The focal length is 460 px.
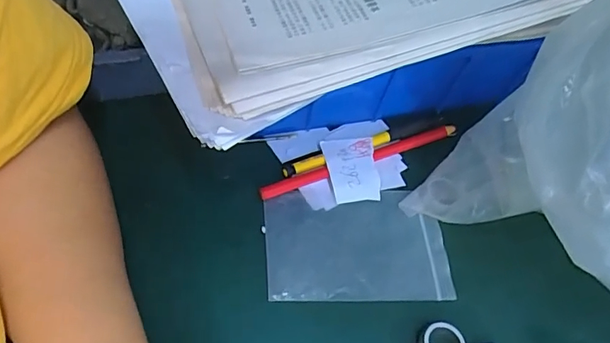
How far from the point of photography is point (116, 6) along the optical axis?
30.3cm

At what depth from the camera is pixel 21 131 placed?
21.5 centimetres

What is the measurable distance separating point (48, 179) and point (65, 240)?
0.118 feet

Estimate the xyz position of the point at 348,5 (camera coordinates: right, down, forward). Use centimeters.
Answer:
(2.5, -9.9, 27.6)

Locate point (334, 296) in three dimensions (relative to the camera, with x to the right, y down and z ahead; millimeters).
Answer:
(18, 81, 299)

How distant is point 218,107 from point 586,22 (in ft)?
0.607

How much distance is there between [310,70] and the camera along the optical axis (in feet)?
0.797

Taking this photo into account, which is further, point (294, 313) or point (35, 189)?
point (294, 313)

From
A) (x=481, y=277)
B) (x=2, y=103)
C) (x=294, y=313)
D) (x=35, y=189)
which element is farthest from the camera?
(x=481, y=277)

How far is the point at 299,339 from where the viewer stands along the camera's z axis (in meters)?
0.282

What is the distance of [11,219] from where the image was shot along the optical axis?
22.2 centimetres

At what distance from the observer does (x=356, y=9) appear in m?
0.272

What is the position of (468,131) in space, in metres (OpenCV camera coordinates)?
(0.116, -0.029, 0.345)

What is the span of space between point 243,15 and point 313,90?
72mm

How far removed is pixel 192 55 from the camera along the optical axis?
26.5 centimetres

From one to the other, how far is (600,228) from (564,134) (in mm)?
47

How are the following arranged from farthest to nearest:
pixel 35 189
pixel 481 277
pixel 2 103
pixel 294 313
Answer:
pixel 481 277 → pixel 294 313 → pixel 35 189 → pixel 2 103

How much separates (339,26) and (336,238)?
13.9 centimetres

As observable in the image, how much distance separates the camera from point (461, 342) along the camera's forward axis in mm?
288

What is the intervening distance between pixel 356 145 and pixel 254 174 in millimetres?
80

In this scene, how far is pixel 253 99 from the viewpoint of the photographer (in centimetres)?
23.5

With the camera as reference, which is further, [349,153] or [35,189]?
[349,153]

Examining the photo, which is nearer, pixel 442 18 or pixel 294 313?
pixel 442 18
